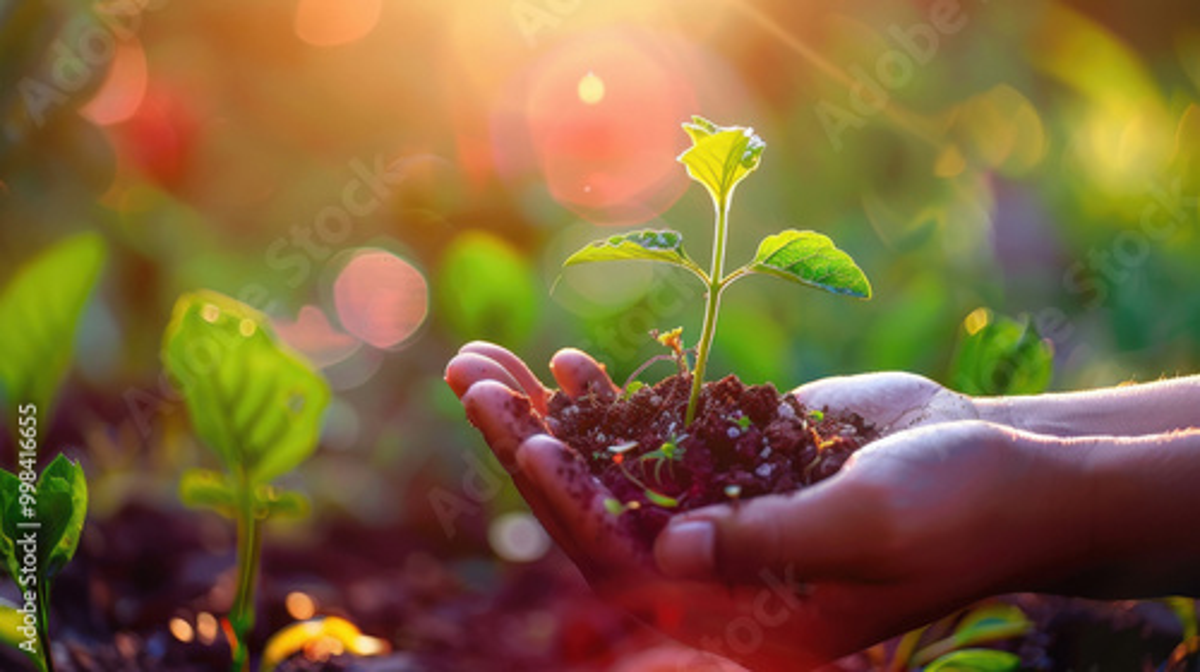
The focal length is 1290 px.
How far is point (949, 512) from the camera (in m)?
0.343
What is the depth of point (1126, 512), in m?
0.377
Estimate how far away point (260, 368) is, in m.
0.377
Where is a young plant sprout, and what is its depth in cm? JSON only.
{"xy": [769, 260], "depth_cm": 37.8}
